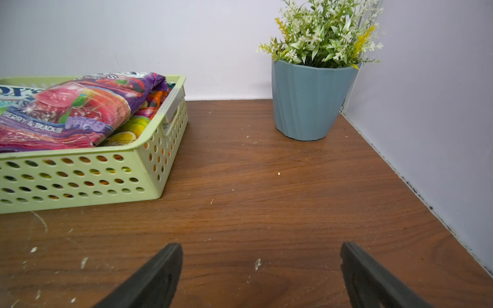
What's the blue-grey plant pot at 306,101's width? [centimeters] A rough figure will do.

Approximately 11 centimeters.

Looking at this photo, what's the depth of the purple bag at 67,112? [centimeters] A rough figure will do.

It's roughly 18 centimeters from the lens.

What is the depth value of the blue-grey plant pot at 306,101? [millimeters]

262 millimeters.

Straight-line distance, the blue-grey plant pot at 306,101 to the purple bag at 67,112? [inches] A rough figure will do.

About 11 inches.

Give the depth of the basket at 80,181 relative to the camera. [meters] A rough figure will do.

0.18 meters or so.

